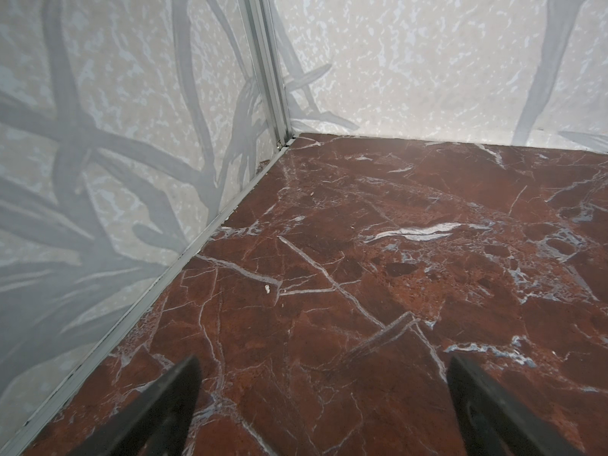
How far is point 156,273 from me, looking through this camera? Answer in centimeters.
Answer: 33.0
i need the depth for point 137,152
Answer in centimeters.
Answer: 29.1
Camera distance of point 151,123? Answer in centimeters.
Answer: 29.8
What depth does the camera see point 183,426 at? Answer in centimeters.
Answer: 8.8
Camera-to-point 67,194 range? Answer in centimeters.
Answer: 24.6
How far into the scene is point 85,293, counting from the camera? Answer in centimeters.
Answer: 27.0
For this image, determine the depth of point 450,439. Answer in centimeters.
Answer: 14.0
